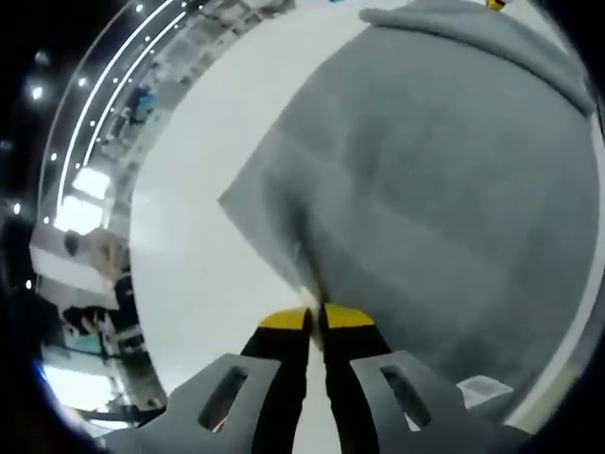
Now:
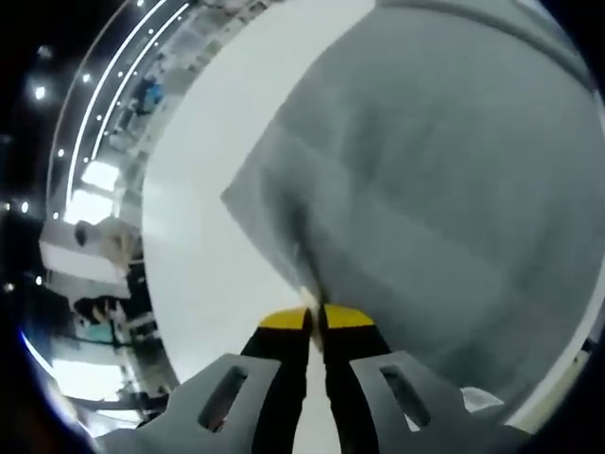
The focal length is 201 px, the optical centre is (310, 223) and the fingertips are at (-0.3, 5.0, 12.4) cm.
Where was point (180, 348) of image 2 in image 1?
[166, 360]
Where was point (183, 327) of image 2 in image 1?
[171, 339]
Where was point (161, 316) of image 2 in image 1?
[148, 329]
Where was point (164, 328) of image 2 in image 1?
[152, 341]
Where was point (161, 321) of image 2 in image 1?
[147, 333]
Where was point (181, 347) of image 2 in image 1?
[168, 359]
